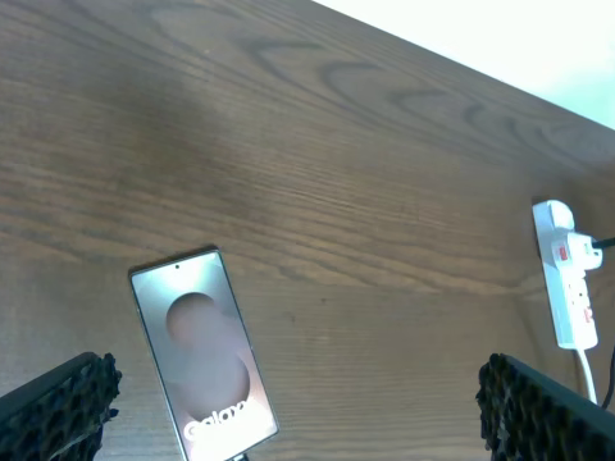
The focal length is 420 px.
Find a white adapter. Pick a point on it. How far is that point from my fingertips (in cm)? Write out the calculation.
Where the fingertips would meet: pixel (295, 378), depth ~ 9.5 cm
White adapter: pixel (570, 256), depth ~ 53.8 cm
Ahead = object depth - fingertip depth = 53.8 - 9.5 = 44.3 cm
Right of the fingertips ~ 35.5 cm
Down from the fingertips ~ 0.0 cm
Total distance = sqrt(ahead**2 + right**2 + down**2) = sqrt(44.3**2 + 35.5**2 + 0.0**2) = 56.8 cm
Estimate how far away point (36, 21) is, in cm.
35.3
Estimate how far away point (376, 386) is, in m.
0.410
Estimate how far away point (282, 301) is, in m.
0.388
